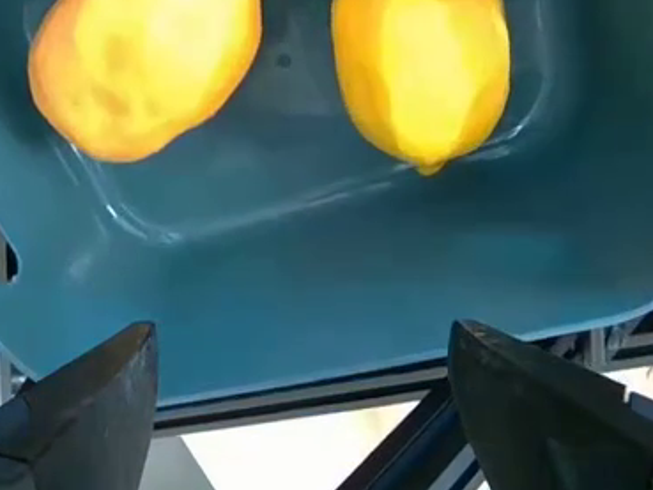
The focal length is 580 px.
<question>Along the camera's viewing axis, how much farther is point (600, 184) than point (639, 455) (cm)? Return JSON.</question>
<answer>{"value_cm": 11.4}</answer>
<question>Range to point (326, 50) (cm)? Return JSON.</question>
<answer>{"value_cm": 19.3}</answer>
<question>What depth would a depth sensor at the camera report for point (282, 296) (cm)? Return JSON.</question>
<answer>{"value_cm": 19.8}</answer>
